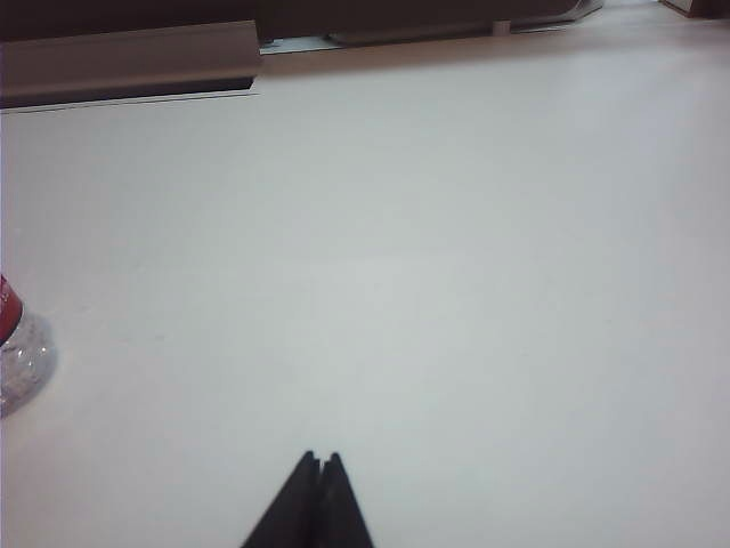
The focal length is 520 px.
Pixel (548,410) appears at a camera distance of 0.24 m.
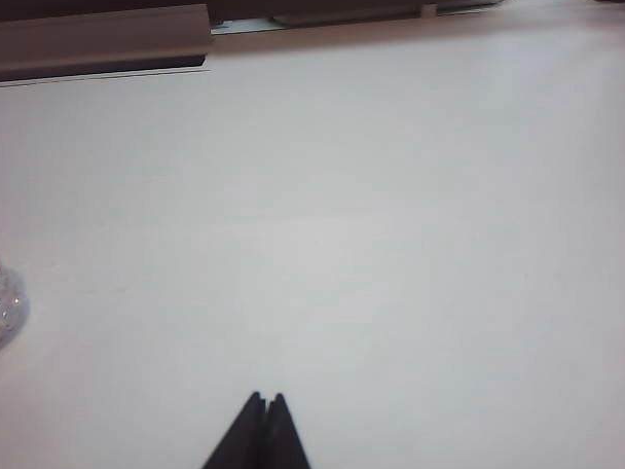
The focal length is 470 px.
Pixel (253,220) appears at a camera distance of 0.34 m.
